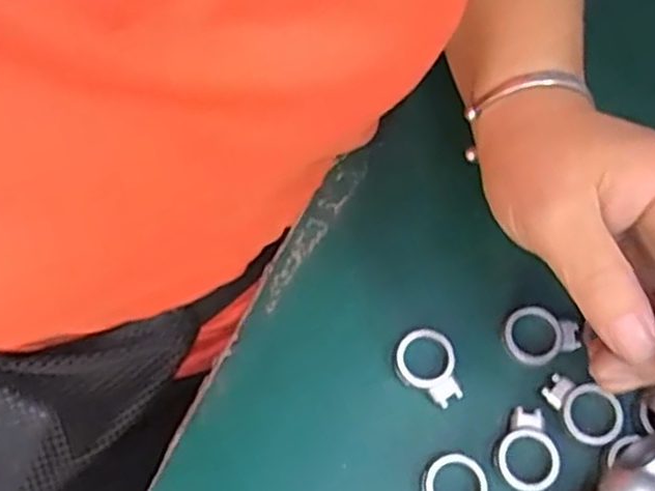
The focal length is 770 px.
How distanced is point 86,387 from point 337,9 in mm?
235

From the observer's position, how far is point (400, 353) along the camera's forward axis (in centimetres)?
34.0

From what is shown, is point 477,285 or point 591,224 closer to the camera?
point 591,224

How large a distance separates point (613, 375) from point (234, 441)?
17.4 cm

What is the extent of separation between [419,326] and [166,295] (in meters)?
0.117

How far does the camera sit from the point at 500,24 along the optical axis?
0.309m

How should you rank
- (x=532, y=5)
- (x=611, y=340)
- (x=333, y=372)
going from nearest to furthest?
(x=611, y=340) → (x=532, y=5) → (x=333, y=372)

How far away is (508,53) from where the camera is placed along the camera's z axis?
0.997 ft

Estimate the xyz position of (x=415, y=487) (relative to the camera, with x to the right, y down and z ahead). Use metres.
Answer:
(0.037, 0.103, 0.329)

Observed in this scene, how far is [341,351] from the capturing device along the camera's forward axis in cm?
35.3

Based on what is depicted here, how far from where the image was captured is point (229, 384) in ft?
1.186

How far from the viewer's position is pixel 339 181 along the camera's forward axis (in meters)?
0.378

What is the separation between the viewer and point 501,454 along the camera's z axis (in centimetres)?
32.6

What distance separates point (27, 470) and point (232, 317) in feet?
0.403

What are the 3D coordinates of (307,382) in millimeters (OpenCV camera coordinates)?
(-9, 63, 353)

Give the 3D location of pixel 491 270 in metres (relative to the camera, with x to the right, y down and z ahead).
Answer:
(0.077, 0.012, 0.360)

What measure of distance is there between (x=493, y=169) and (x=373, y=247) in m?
0.098

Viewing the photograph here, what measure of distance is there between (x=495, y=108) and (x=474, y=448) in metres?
0.143

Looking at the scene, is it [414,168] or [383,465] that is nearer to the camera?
[383,465]

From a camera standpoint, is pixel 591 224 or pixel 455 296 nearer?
pixel 591 224

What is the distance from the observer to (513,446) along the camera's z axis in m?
0.328

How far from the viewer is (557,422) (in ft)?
1.095

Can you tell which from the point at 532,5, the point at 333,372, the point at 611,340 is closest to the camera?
the point at 611,340
